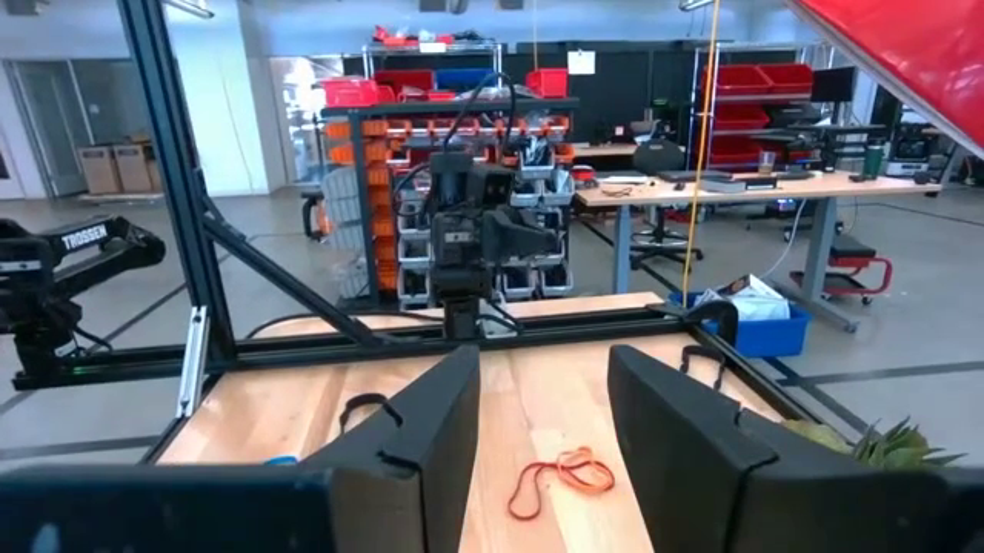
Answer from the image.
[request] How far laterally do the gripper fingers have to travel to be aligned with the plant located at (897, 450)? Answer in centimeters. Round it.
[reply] 29cm to the right
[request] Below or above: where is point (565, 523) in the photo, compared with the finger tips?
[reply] below
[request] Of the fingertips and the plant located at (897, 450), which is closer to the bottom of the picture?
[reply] the plant located at (897, 450)
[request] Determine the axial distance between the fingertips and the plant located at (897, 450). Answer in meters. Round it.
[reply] 0.20m
